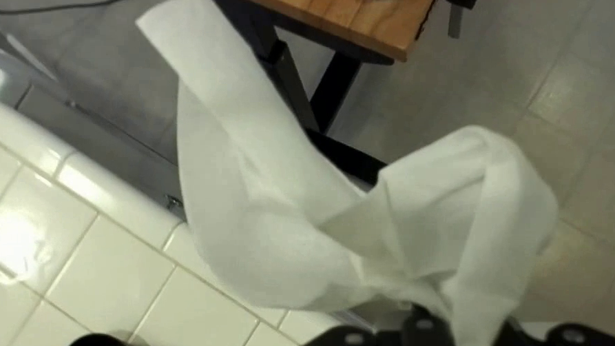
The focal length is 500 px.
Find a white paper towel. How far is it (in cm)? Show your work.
Pixel: (317, 245)
Endpoints: (177, 125), (524, 289)
Apparent size = √((524 - 177)² + (289 - 125)²) = 384 px
True size ≈ 11.4 cm
Depth = focal length × true size / apparent size = 500 × 11.4 / 384 = 14.8 cm
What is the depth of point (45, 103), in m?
0.675
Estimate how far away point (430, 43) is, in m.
1.534
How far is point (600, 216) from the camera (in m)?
1.436
